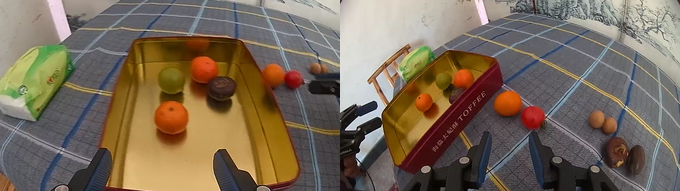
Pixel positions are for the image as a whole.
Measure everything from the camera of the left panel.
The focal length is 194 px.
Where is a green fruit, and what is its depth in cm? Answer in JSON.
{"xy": [171, 80], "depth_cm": 25.3}
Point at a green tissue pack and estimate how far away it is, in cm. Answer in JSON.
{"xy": [35, 83], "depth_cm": 24.6}
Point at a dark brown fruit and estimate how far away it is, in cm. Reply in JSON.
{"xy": [221, 87], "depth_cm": 24.6}
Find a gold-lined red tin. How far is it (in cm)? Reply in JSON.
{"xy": [271, 105], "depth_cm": 19.4}
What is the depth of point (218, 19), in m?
0.479
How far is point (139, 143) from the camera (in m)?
0.219
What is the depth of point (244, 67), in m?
0.274
